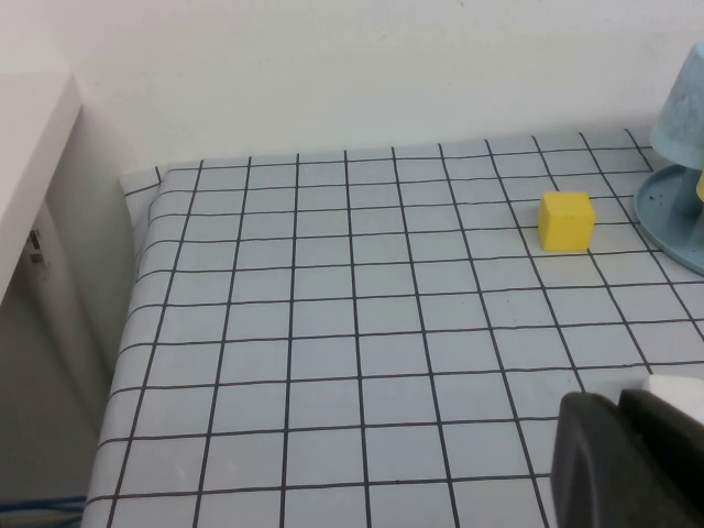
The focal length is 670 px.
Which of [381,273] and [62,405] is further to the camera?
[62,405]

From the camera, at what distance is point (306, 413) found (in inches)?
17.97

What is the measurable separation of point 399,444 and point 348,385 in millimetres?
61

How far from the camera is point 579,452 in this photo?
10.0 centimetres

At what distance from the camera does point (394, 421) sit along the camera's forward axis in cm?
44.9

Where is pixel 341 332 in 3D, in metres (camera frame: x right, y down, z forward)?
(-0.010, 0.048, 0.516)

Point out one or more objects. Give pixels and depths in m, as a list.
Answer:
- white cabinet (26, 165): 0.533 m

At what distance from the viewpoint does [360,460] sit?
426 millimetres

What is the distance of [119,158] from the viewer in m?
0.731

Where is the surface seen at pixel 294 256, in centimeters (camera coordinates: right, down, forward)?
(-5.4, -1.2, 59.2)

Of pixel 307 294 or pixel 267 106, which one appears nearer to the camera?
pixel 307 294

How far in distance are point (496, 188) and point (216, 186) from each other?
0.285m

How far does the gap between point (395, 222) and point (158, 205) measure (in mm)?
238

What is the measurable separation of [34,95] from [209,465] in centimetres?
40.9

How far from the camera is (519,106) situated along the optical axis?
72.3cm

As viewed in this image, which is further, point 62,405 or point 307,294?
point 62,405

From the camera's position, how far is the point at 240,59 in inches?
26.35

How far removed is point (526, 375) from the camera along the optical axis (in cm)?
47.7
